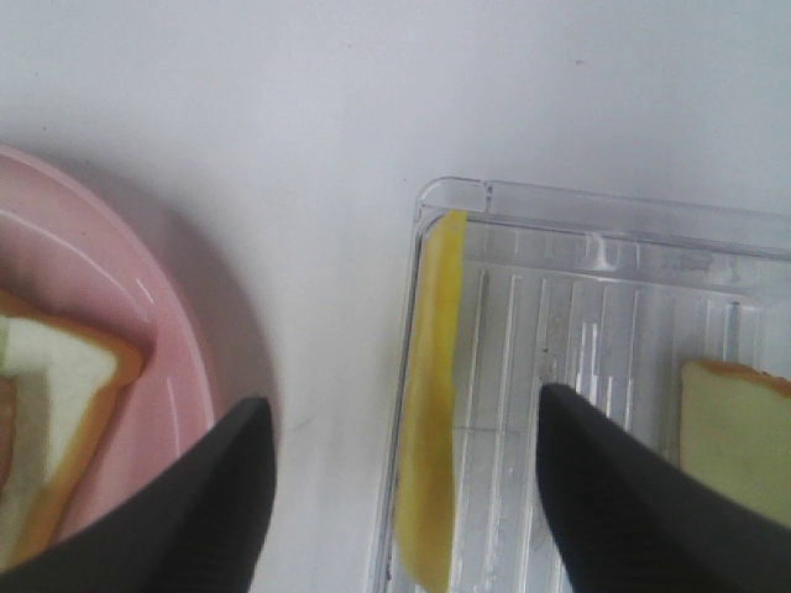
* **the yellow cheese slice distance (gripper tips):** 2.3 cm
